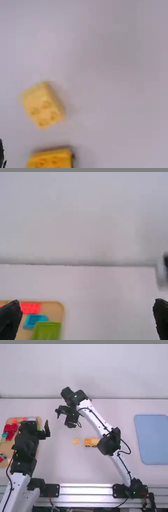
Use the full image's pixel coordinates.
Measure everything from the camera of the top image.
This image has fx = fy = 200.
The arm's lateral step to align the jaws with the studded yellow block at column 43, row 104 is 0.06 meters to the left.
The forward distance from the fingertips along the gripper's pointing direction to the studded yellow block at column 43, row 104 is 0.12 meters.
